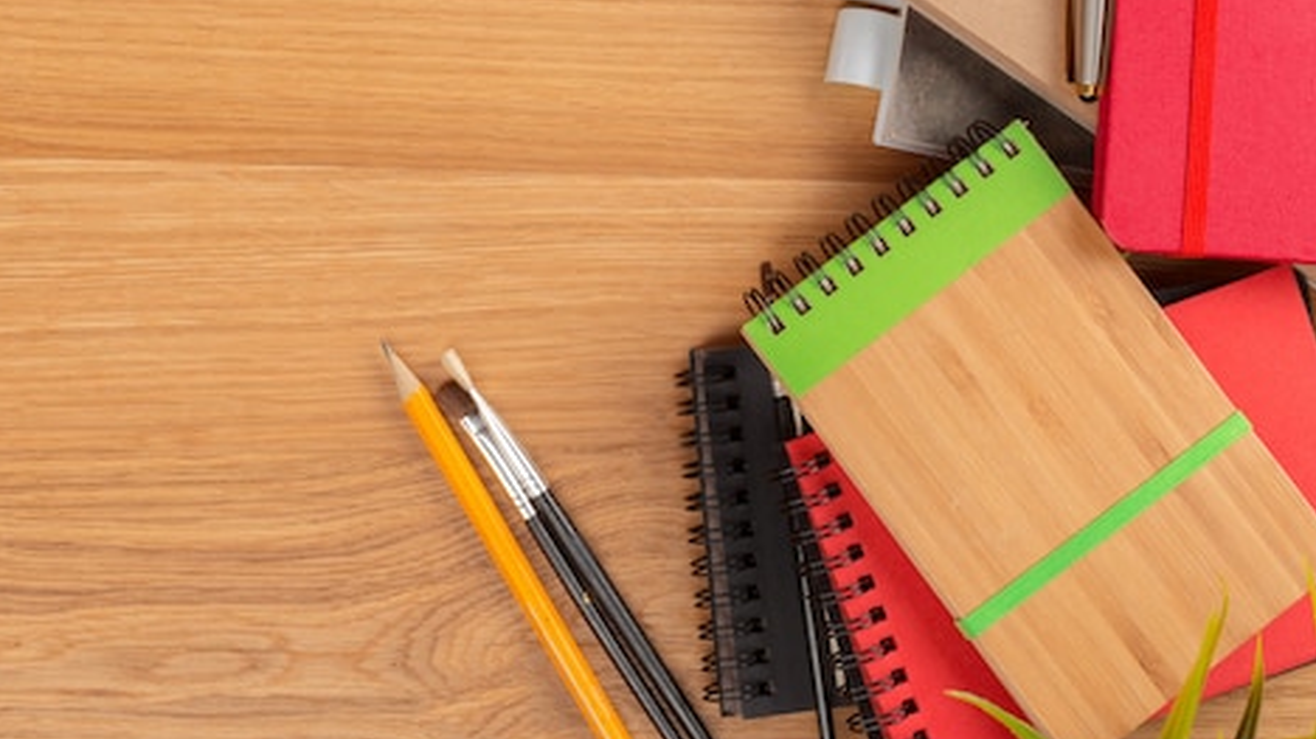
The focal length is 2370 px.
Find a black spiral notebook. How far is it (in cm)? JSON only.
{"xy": [746, 538], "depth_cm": 65.1}
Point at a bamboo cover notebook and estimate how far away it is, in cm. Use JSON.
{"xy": [1041, 439], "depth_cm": 62.6}
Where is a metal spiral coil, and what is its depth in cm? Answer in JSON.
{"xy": [873, 229], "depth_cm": 63.6}
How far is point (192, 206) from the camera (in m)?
0.646
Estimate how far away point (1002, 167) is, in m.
0.628
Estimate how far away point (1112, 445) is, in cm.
62.6
